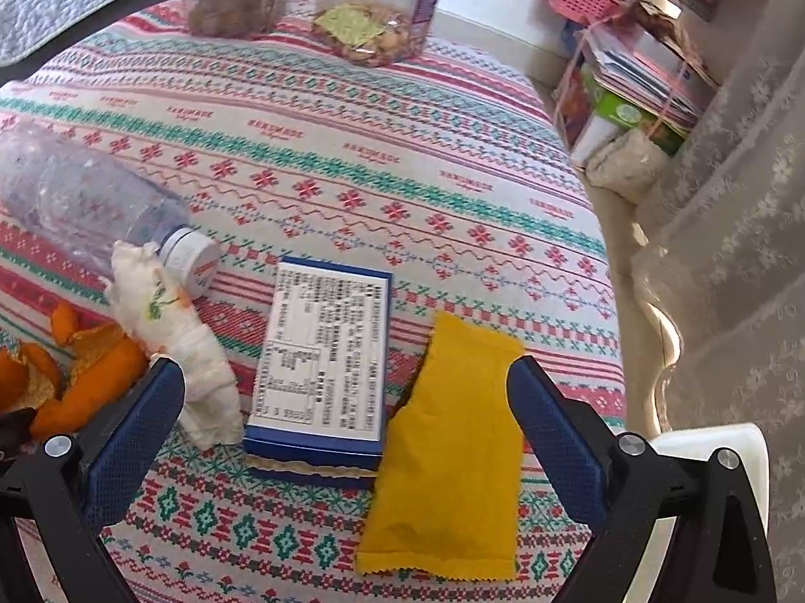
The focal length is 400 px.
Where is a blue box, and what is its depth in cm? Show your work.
Pixel: (319, 367)
Endpoints: (260, 354), (385, 374)
Size in pixels = √((385 − 260)² + (374 − 354)²) = 127 px
Real size ≈ 5.4 cm
Distance = focal length × real size ÷ size in pixels = 400 × 5.4 ÷ 127 = 17.0 cm
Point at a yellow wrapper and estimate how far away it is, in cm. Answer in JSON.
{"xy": [445, 464], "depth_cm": 15.1}
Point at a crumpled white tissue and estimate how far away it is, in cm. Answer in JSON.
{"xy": [180, 341], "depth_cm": 13.6}
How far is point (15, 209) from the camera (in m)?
0.169
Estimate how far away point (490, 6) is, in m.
0.873
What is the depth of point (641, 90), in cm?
54.0
